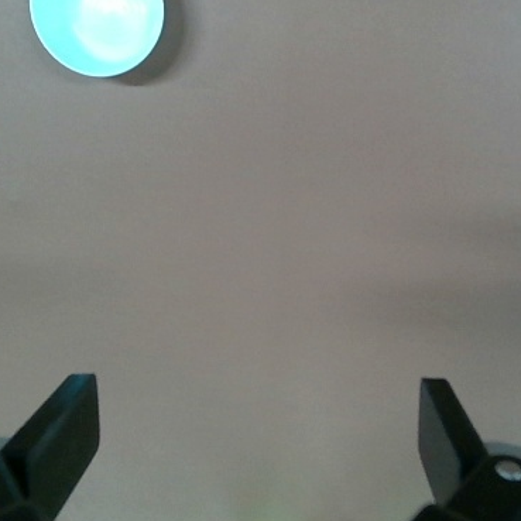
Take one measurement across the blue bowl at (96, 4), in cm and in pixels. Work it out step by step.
Actual size ≈ 11.8 cm
Edge pixels: (30, 6), (163, 6)
Size in the image = 163 - 30 = 133 px
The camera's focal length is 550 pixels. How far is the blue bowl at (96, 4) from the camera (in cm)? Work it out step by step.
Distance from the camera = focal length × actual size / size in the image = 550 × 11.8 / 133 = 48.8 cm
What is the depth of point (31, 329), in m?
0.592
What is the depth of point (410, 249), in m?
0.564
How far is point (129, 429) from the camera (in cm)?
61.5
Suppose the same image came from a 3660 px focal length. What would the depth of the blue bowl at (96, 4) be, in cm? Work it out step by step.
Distance from the camera = focal length × actual size / size in the image = 3660 × 11.8 / 133 = 324.7 cm
